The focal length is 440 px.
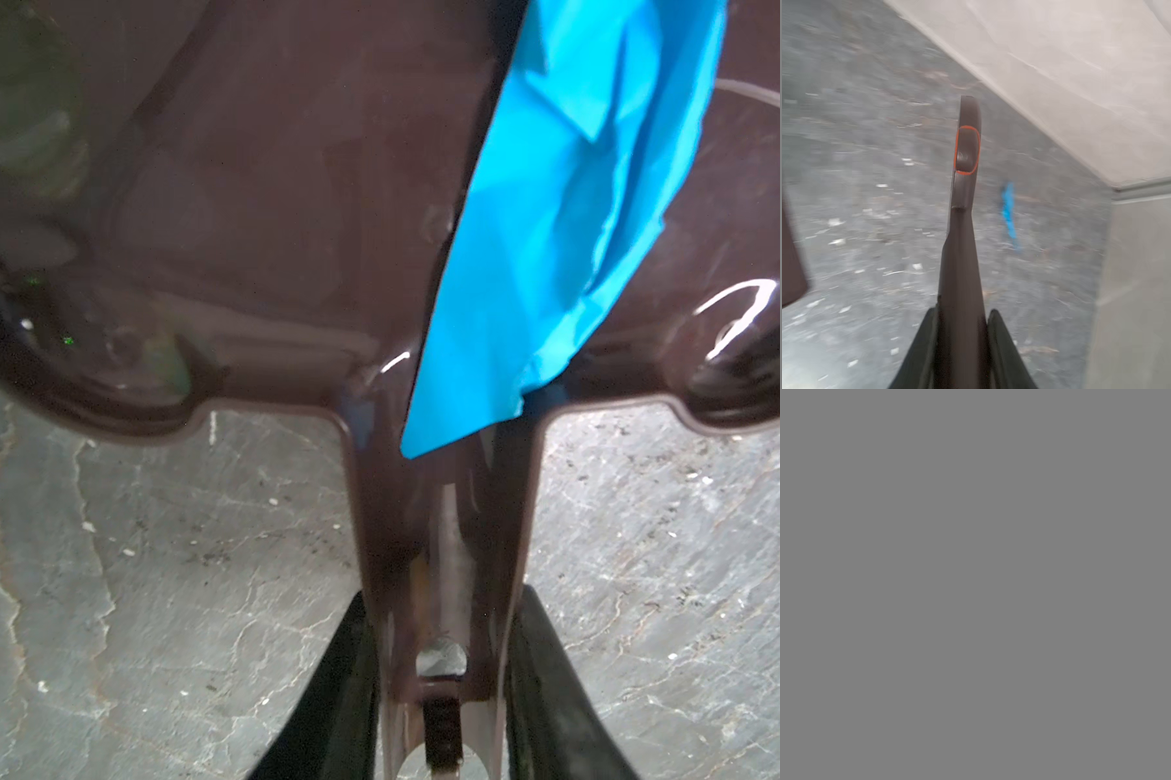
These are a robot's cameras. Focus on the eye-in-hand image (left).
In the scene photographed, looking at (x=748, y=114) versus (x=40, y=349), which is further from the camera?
(x=40, y=349)

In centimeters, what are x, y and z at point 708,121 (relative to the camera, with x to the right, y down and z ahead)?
(4.7, -3.7, 5.8)

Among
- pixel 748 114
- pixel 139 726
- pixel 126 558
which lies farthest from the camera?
pixel 139 726

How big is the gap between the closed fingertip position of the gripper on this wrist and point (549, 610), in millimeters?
36

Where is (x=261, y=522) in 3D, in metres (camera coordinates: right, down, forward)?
(-0.028, 0.027, 0.103)

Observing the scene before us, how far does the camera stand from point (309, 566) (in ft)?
0.36

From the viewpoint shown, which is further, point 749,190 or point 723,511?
point 723,511

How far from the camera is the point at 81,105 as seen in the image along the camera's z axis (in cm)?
6.7

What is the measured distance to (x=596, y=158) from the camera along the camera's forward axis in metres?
0.06

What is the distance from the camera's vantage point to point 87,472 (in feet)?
0.33

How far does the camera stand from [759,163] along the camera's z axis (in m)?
0.06

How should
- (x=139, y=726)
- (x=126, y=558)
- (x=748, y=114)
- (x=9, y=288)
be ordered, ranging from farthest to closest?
(x=139, y=726) → (x=126, y=558) → (x=9, y=288) → (x=748, y=114)

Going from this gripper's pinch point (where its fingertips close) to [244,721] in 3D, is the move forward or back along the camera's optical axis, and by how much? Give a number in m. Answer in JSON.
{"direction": "forward", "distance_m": 0.046}

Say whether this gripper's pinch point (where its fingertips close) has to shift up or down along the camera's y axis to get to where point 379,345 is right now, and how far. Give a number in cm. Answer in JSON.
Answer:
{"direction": "up", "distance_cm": 5.5}

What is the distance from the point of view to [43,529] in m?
0.11

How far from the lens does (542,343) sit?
68mm

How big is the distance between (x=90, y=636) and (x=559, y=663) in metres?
0.12

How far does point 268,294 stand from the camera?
7.7 centimetres

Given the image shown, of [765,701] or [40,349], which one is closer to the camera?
[40,349]

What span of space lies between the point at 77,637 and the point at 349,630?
3.62 inches

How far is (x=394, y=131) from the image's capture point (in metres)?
0.06

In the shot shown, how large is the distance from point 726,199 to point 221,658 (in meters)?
0.15

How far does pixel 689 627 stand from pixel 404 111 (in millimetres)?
138

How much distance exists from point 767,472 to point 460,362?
0.253 feet

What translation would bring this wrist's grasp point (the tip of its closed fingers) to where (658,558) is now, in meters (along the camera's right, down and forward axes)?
(0.055, -0.008, 0.007)

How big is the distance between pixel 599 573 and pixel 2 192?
0.14m

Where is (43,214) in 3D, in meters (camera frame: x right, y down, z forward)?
(-0.054, -0.026, 0.075)
